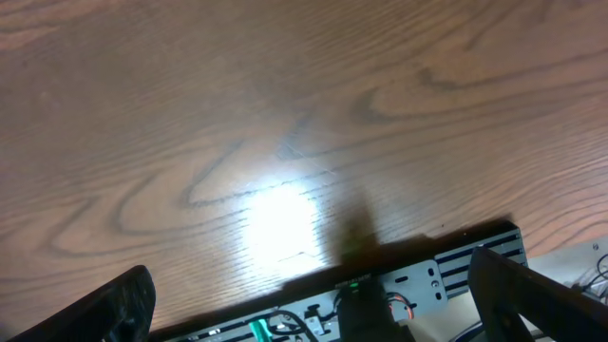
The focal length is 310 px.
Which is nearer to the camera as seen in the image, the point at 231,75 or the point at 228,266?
the point at 231,75

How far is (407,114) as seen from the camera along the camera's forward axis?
1.114ft

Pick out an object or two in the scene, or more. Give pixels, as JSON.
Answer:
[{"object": "black rail", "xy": [460, 269]}]

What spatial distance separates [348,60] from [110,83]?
0.856 ft

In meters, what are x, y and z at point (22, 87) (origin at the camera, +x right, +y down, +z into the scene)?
(-0.311, -0.091, 0.340)

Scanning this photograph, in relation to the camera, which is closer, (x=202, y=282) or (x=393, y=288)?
(x=393, y=288)

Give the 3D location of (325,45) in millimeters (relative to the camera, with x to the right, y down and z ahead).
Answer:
(25, -131, 323)

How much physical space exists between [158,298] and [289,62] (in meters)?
0.347

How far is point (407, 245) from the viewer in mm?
381

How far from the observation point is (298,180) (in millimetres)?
362

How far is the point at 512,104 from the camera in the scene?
33.4 centimetres

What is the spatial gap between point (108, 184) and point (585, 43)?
54.9cm

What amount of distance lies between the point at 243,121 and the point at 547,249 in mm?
402

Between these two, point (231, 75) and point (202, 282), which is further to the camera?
point (202, 282)

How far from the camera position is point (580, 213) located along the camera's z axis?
1.199 feet

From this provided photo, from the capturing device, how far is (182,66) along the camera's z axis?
0.331m

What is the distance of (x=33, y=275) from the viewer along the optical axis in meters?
0.402

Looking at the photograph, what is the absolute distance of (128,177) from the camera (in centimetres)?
36.5
